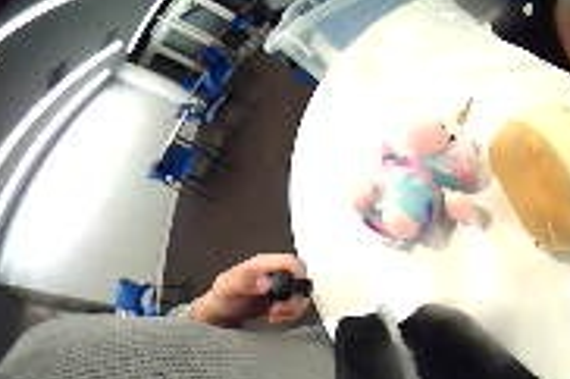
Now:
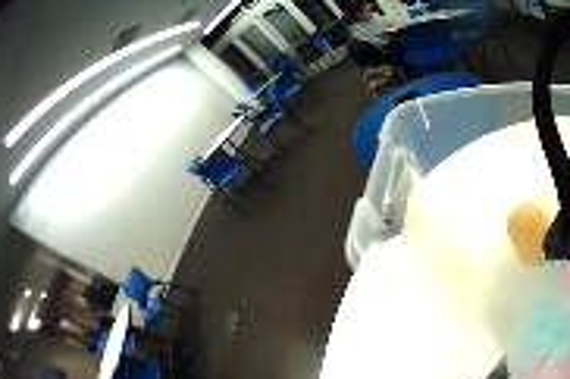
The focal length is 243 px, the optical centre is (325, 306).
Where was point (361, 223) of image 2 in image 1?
[274, 40]
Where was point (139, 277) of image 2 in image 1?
[129, 286]
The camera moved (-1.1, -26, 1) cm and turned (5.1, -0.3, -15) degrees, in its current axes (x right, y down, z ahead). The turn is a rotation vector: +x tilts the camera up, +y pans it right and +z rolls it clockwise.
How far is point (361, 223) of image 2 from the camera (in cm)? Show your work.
Same point in image 1: (274, 40)
Lens distortion: too large to triangulate
Depth: about 23.1 cm
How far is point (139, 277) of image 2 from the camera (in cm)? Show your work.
Same point in image 1: (129, 286)
Lens distortion: too large to triangulate
Depth: about 237.6 cm
